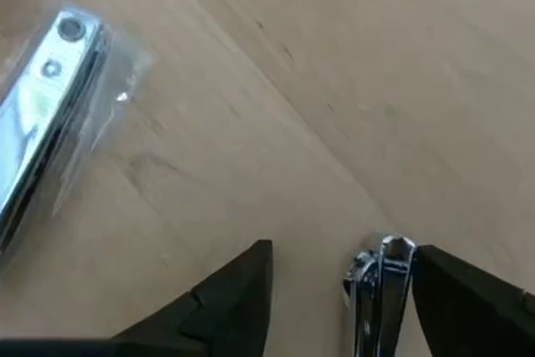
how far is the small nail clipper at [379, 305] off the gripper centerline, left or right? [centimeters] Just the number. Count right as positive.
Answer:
1.0
